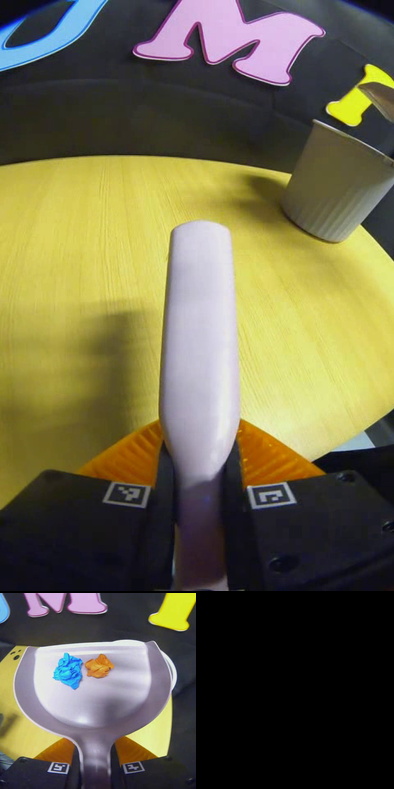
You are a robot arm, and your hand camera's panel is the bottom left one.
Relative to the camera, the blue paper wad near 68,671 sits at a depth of 6.9 in.
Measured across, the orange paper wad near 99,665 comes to 1.7 in.
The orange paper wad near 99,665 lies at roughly 7.0 in from the camera.
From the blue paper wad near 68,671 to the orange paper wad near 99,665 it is 1.8 in.
